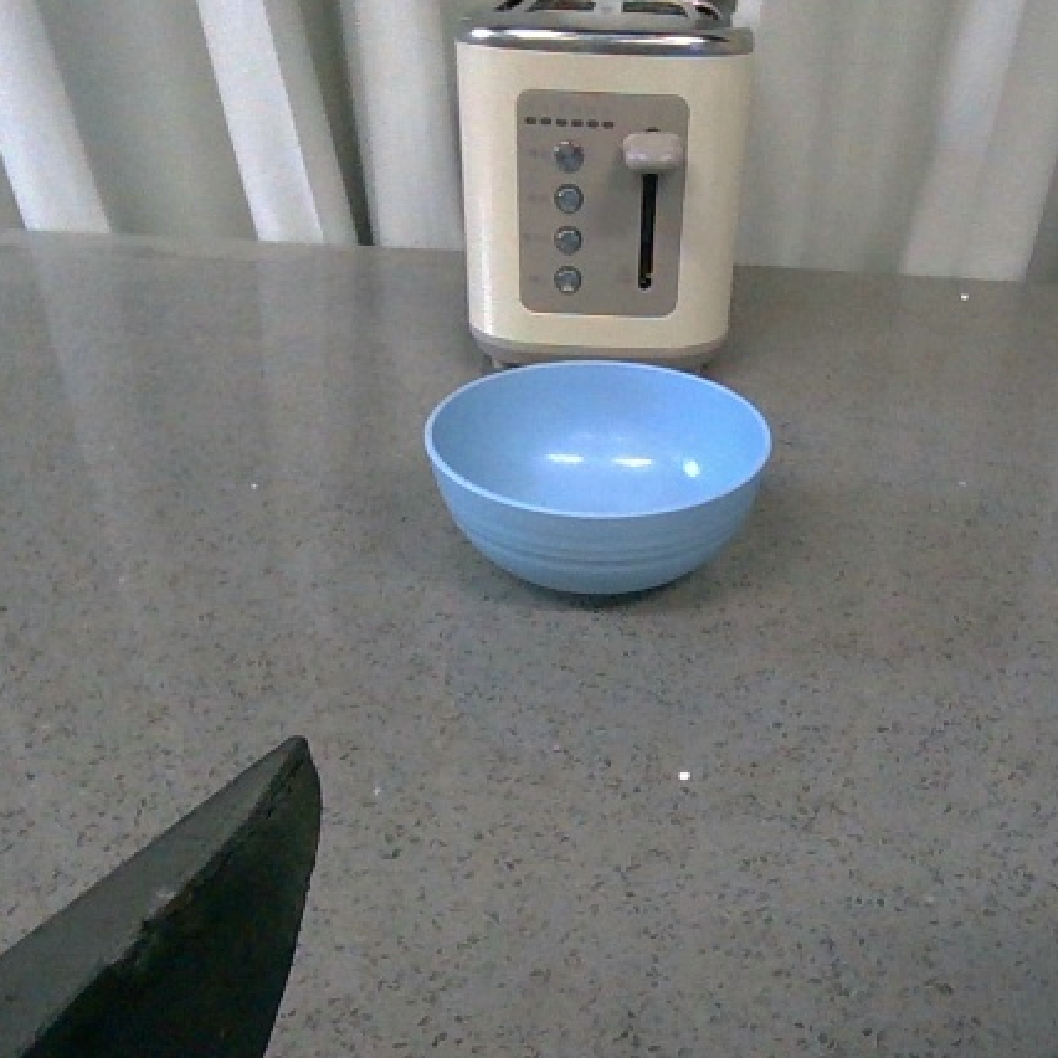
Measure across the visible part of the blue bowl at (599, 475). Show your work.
Actual size ≈ 11.9 cm
Edges: (435, 478), (761, 478)
Size in the image = 761 - 435 = 326 px
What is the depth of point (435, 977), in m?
0.25
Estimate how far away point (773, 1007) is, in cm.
24.8
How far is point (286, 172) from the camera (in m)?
0.75
